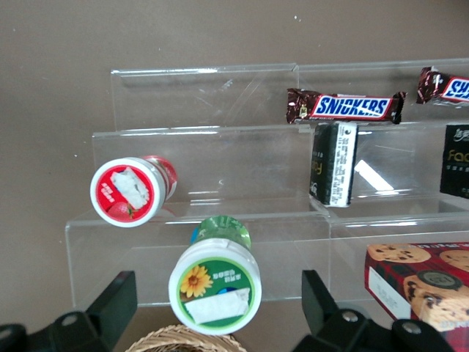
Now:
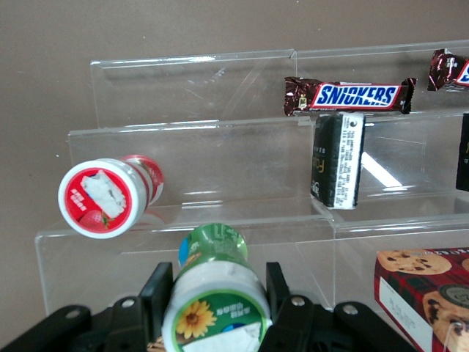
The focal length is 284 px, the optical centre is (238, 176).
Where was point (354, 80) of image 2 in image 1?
[350, 92]
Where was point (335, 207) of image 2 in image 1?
[331, 204]
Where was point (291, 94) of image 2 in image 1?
[293, 104]
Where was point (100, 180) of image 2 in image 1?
[127, 175]
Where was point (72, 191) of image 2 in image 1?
[102, 184]
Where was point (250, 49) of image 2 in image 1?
[256, 62]
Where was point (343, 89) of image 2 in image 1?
[340, 100]
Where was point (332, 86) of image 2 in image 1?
[330, 98]
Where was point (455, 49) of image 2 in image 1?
[441, 67]
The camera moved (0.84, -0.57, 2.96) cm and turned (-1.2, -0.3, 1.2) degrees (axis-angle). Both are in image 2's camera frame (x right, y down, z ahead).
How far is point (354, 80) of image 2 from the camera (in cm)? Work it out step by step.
Match in image 1: (350, 92)
Lens distortion: small
With the camera's turn undone = (350, 92) rotated by (1.2, 0.3, -1.2) degrees = (351, 83)
Parallax in x = 351 - 354 = -3 px, too small to triangulate
Estimated depth: about 34.9 cm
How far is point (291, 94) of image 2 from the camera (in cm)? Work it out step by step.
Match in image 1: (293, 104)
Lens distortion: small
With the camera's turn undone = (293, 104) rotated by (1.2, 0.3, -1.2) degrees = (293, 96)
Parallax in x = 293 - 291 = 2 px, too small to triangulate
Estimated depth: about 31.5 cm
